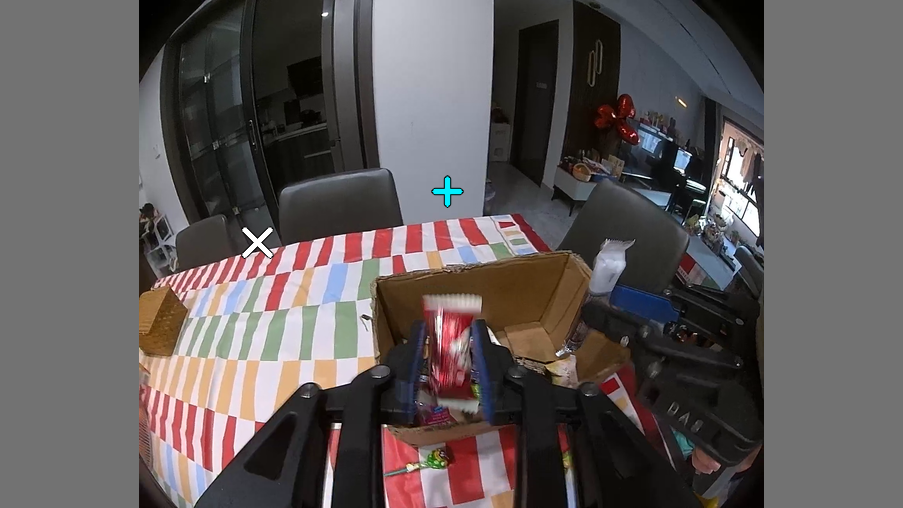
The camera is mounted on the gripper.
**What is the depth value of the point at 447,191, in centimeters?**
133.8 centimetres

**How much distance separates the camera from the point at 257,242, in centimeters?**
136.4 centimetres

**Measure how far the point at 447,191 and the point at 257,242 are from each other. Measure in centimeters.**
143.0 centimetres

